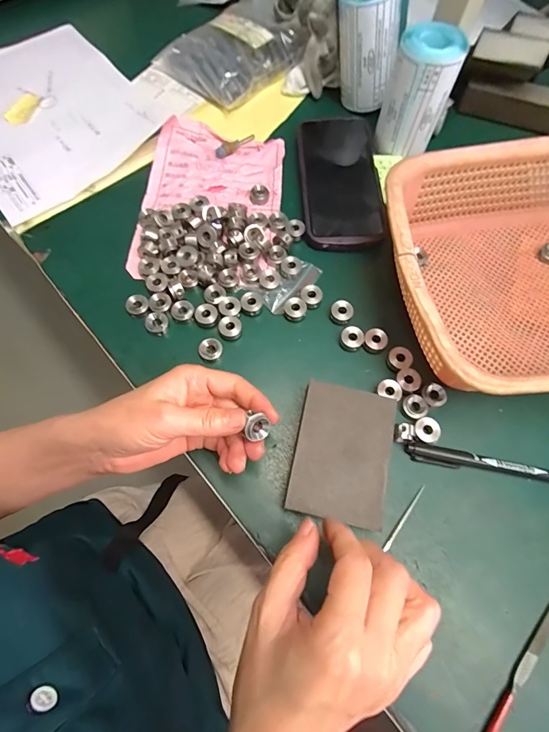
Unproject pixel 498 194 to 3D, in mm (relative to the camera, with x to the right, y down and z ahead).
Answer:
(213, -163, 341)

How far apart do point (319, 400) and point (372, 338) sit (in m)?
0.08

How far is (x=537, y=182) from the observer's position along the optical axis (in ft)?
1.09

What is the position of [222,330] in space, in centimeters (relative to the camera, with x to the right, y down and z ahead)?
(-4.5, -3.1, 31.2)

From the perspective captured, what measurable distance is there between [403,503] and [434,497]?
25mm

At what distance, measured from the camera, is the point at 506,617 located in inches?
9.62

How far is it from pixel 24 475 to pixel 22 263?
168.1 cm

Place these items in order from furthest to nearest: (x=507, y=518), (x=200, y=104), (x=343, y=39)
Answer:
(x=200, y=104)
(x=343, y=39)
(x=507, y=518)

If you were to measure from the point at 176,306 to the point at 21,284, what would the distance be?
1649mm

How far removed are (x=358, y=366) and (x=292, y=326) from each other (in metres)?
0.07

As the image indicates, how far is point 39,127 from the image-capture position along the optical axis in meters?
0.42

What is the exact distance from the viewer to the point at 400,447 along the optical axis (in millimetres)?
286

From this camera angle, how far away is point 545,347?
0.31 m

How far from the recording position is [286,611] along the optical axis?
18.3cm

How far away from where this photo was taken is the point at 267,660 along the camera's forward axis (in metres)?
0.17

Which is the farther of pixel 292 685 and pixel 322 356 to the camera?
pixel 322 356

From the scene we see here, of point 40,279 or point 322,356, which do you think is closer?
point 322,356

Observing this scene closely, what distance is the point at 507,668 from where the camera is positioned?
23.4cm

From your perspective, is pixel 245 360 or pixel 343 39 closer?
pixel 245 360

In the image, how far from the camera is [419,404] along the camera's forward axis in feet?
0.95

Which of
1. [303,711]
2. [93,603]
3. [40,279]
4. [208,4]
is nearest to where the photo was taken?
[303,711]

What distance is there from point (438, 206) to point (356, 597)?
336 millimetres

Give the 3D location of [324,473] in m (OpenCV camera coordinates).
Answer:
(0.036, 0.077, 0.255)
